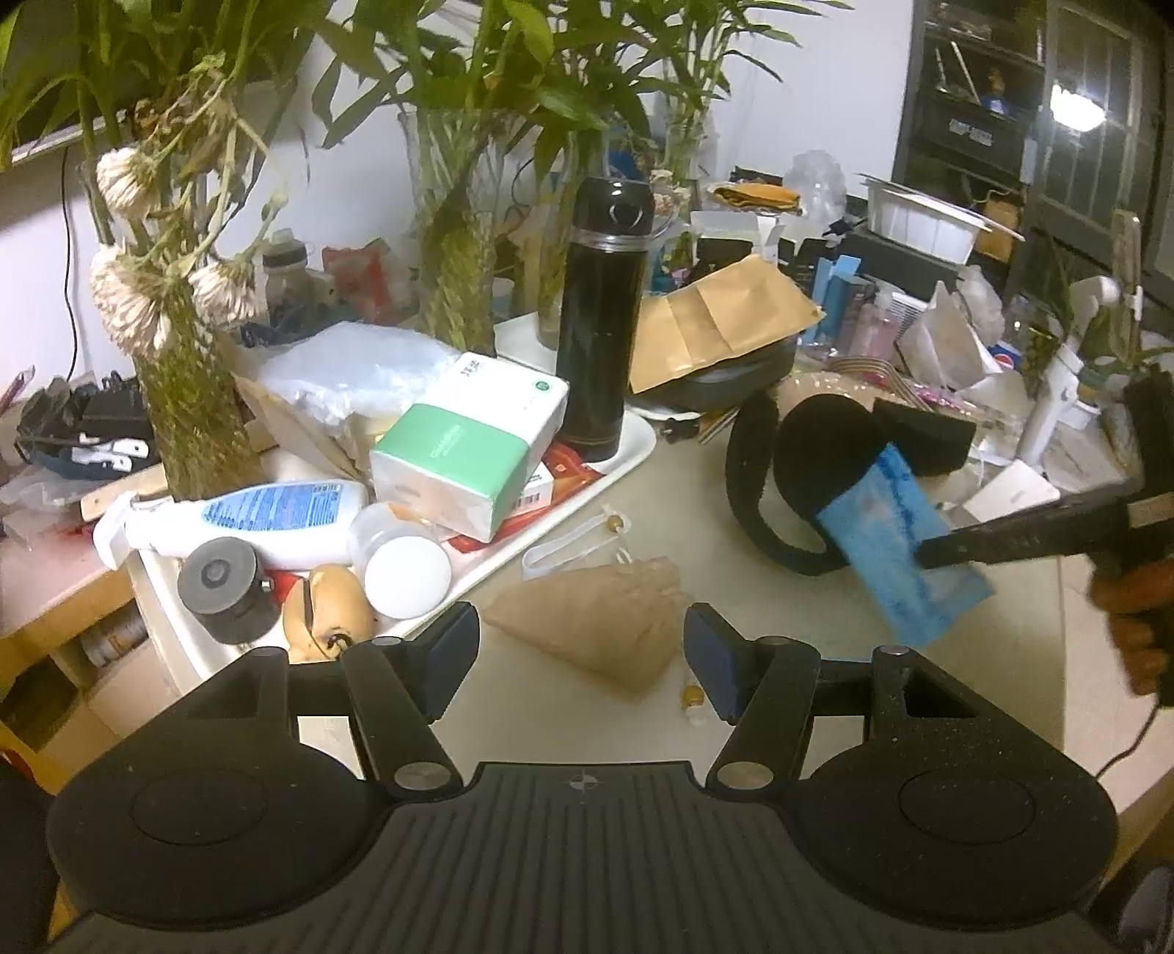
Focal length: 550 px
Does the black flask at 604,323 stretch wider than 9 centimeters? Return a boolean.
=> False
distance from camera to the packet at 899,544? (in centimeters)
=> 31.4 centimeters or so.
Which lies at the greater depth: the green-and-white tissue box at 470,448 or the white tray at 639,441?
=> That's the white tray.
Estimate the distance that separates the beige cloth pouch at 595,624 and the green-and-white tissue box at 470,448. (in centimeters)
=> 13.5 centimeters or so.
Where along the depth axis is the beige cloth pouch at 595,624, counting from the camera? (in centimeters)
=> Its depth is about 32.5 centimeters.
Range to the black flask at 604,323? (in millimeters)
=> About 421 millimeters from the camera.
